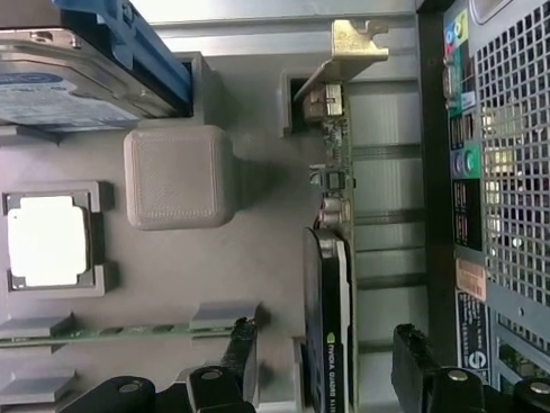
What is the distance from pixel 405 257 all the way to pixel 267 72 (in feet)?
0.459

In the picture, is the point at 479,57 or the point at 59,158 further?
the point at 59,158

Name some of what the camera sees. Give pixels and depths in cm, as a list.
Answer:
- metal bracket (353, 45): 14.2 cm
- gpu (331, 266): 18.9 cm

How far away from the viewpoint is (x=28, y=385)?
0.261m

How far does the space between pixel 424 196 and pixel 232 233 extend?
4.53 inches

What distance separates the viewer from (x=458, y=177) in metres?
0.237

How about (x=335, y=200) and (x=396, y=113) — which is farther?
(x=396, y=113)

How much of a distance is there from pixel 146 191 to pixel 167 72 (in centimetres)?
8.5

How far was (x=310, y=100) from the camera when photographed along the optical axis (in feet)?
0.688

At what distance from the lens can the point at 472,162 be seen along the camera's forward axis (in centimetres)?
21.9

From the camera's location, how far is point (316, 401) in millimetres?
209

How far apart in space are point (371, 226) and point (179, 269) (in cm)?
11.9

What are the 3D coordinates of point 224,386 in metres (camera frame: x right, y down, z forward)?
(-0.011, 0.040, 0.099)

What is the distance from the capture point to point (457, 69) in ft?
0.754

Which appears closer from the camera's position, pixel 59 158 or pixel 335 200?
pixel 335 200

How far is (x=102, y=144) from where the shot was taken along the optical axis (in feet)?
0.873

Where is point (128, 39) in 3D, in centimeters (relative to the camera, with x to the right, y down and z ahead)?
(-4.6, -5.3, 14.3)

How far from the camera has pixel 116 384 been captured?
100 mm
